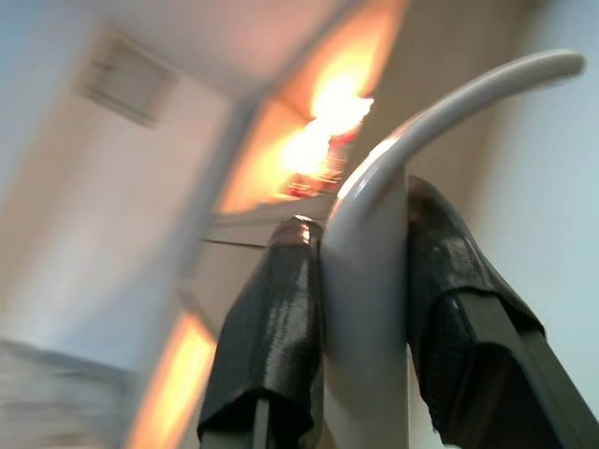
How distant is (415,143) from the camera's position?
7.1 cm

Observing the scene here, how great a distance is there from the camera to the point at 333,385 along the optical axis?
0.08 metres

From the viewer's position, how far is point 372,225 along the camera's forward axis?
0.07 metres

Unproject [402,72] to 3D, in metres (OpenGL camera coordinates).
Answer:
(0.222, 0.315, -0.806)

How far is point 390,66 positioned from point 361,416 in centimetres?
82.3

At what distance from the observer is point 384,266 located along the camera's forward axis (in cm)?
7.5

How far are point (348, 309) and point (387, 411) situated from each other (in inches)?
1.08

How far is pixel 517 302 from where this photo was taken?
6.8 cm

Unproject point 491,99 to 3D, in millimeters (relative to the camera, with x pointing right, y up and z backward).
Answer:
(35, 22, -69)

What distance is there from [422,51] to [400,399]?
87.2 cm

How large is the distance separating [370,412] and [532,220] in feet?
2.84

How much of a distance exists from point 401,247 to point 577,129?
36.34 inches

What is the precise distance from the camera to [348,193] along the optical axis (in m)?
0.07

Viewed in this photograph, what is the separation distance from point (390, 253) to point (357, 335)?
1.9cm

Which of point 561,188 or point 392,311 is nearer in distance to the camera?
point 392,311

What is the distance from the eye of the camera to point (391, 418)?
0.09m

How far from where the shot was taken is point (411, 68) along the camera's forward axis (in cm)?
81.0

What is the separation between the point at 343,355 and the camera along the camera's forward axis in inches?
3.15

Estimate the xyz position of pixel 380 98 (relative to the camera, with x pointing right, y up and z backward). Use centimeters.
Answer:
(17.0, 25.4, -79.3)

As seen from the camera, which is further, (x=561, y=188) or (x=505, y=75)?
(x=561, y=188)
